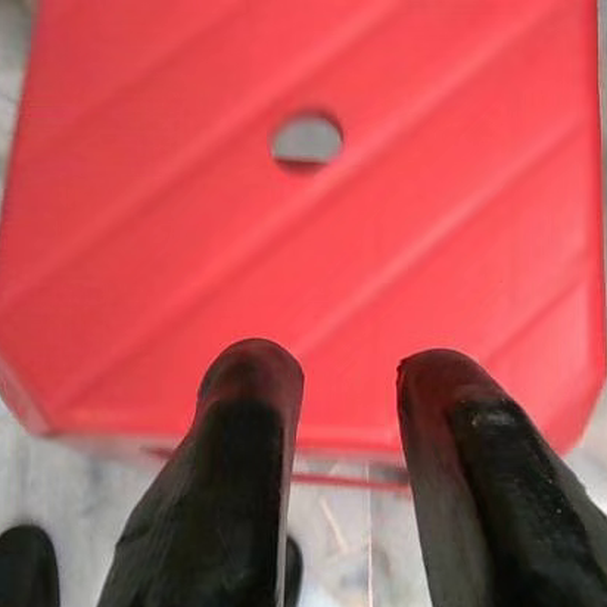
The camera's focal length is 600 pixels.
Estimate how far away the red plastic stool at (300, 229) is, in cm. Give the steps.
True size ≈ 25.6 cm
Endpoints: (0, 229), (600, 229)
Apparent size = 600 - 0 = 600 px
Depth = focal length × true size / apparent size = 600 × 25.6 / 600 = 25.6 cm
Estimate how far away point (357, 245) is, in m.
0.25
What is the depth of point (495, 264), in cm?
24.5
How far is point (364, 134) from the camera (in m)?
0.26
